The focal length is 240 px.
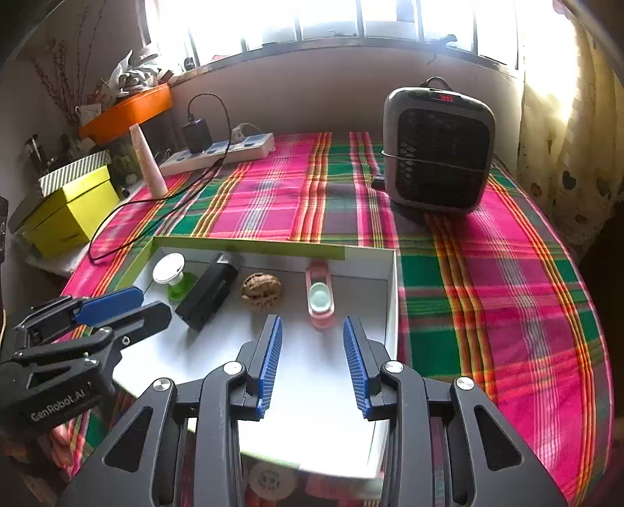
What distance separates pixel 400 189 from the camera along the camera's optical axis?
23.1 cm

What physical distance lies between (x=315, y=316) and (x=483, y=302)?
0.465ft

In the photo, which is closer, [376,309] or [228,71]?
[376,309]

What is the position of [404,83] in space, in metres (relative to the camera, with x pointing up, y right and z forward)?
(0.395, 0.210, 0.392)

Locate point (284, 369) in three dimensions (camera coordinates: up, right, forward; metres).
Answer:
(-0.073, -0.017, 0.151)

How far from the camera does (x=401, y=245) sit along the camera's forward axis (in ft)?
0.706

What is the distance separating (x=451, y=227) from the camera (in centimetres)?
22.3

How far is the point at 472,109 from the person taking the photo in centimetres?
14.8

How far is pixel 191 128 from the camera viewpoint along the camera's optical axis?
379 millimetres

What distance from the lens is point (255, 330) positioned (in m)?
0.174

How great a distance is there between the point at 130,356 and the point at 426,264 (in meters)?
0.285

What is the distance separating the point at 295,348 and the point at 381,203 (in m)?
0.187

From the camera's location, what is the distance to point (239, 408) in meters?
0.063

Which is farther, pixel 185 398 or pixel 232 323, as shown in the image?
pixel 232 323

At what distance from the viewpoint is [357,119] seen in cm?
47.6

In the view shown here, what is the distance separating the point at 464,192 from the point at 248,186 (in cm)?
27.4

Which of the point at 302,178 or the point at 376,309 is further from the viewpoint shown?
the point at 302,178
